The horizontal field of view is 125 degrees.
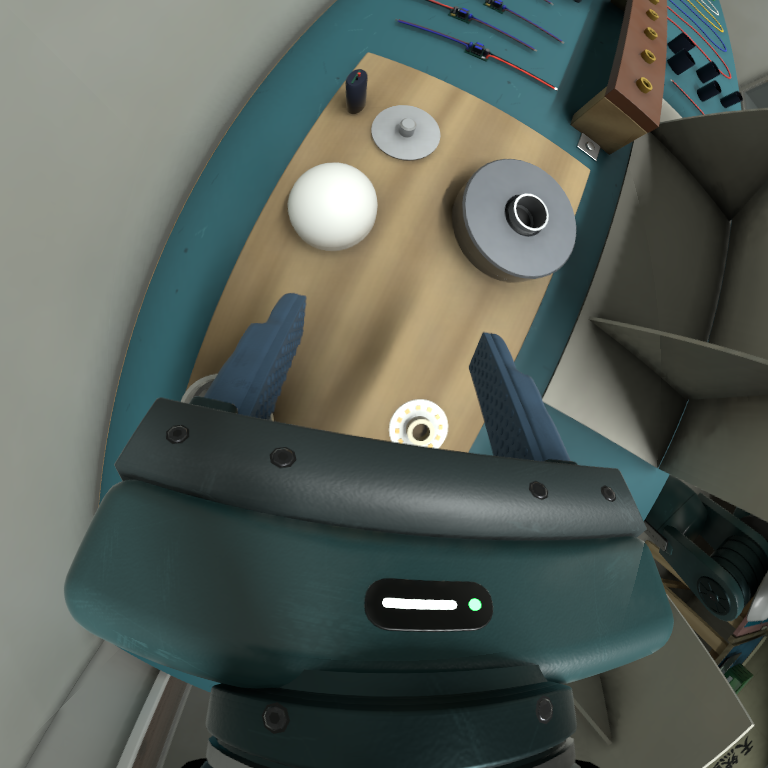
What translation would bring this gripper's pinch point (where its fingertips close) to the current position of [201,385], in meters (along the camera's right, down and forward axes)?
(-0.109, 0.023, 0.034)

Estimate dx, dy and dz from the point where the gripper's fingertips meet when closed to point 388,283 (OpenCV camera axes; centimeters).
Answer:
(0.0, -4.8, 9.0)

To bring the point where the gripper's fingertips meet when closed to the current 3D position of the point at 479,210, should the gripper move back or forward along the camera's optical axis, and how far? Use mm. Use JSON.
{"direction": "forward", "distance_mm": 56}

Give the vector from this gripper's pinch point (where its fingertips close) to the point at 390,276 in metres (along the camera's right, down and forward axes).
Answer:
(0.001, -0.053, 0.089)

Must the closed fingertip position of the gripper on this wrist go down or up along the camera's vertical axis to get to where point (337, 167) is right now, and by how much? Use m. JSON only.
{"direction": "up", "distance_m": 0.112}

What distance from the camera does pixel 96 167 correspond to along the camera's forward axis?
0.415 ft

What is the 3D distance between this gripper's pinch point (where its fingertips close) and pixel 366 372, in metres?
0.10

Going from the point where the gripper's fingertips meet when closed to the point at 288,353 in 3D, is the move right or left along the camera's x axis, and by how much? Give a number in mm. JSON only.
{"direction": "left", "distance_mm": 38}

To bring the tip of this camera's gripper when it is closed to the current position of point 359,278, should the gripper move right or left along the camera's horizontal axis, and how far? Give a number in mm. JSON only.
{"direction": "left", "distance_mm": 21}

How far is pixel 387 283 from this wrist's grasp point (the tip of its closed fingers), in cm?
10.2

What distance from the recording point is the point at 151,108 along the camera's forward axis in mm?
137

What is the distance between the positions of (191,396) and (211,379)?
0.02m

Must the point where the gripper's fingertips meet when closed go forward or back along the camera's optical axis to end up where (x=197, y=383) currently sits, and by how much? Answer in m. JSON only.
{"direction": "forward", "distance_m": 0.029}

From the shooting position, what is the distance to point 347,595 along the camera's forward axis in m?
0.04

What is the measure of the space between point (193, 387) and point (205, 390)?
0.034ft

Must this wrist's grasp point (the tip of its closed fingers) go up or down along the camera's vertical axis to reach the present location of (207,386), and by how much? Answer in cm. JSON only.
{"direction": "down", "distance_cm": 2.4}

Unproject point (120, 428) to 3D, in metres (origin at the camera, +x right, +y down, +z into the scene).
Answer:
(-0.235, 0.040, 0.253)

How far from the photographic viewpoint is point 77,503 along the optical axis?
231mm

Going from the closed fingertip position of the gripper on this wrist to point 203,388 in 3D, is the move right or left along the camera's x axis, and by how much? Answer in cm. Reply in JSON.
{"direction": "left", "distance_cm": 10.9}
